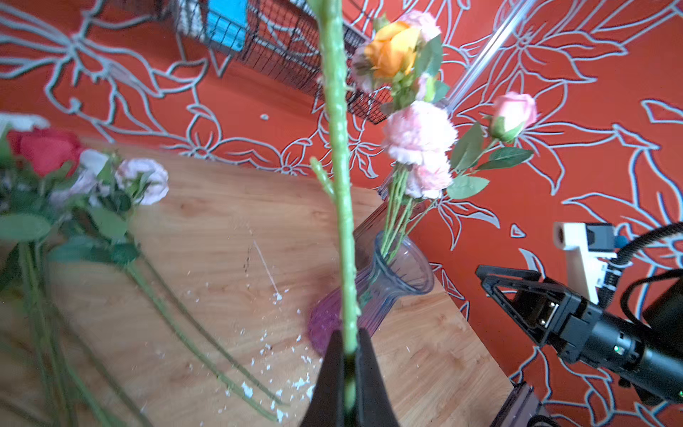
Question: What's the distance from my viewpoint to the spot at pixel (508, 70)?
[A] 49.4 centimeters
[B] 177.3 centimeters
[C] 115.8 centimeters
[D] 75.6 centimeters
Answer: D

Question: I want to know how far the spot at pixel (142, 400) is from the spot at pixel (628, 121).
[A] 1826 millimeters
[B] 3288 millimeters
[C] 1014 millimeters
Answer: C

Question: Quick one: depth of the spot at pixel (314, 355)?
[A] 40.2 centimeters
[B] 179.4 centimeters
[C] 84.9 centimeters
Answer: A

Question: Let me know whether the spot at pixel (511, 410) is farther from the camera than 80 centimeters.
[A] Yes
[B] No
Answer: B

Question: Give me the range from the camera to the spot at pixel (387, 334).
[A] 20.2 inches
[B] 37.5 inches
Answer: A

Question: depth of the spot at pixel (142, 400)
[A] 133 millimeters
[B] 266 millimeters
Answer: B

